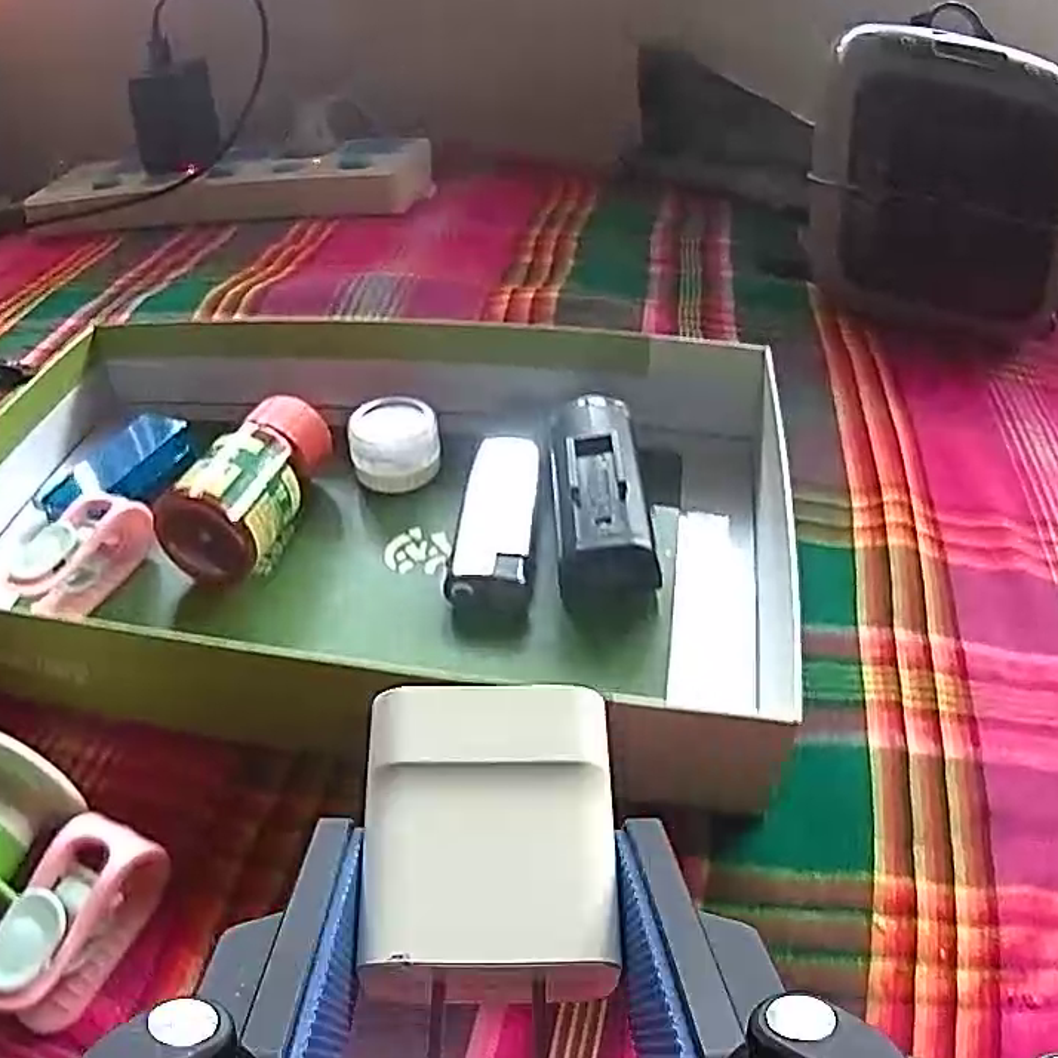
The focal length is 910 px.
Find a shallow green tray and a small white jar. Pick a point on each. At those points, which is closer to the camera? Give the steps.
Shallow green tray: at (335, 685), depth ≈ 18.9 cm
Small white jar: at (396, 443), depth ≈ 26.9 cm
Comparison: 18.9 < 26.9
Answer: shallow green tray
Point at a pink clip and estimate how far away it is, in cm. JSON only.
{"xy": [71, 929], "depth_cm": 16.0}
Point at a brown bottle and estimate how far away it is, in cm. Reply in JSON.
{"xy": [248, 500], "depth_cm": 23.7}
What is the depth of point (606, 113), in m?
0.502
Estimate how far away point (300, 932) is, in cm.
9.5
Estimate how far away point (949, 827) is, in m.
0.187
